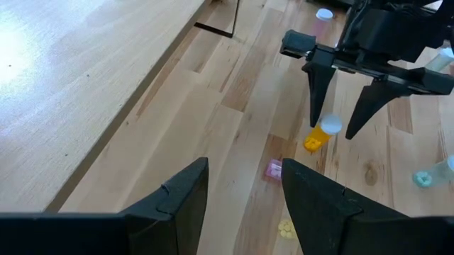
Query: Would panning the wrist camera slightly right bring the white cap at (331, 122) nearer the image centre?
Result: yes
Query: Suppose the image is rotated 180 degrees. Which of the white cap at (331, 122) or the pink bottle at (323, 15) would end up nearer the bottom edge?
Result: the pink bottle
